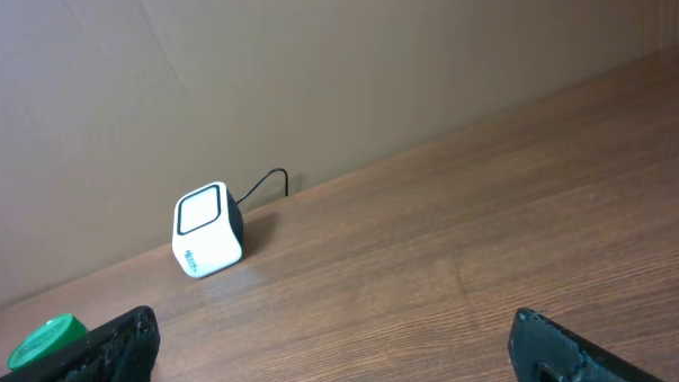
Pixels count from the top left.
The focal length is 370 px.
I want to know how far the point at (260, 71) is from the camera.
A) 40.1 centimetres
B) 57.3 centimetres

B

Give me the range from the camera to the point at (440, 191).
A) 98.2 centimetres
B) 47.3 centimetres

B

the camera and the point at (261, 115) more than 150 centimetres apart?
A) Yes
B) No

B

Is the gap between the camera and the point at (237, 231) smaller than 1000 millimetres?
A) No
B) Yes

B

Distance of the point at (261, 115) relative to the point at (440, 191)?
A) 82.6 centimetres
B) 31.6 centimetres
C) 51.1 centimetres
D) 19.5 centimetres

B

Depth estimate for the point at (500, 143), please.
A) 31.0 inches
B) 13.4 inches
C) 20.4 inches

C

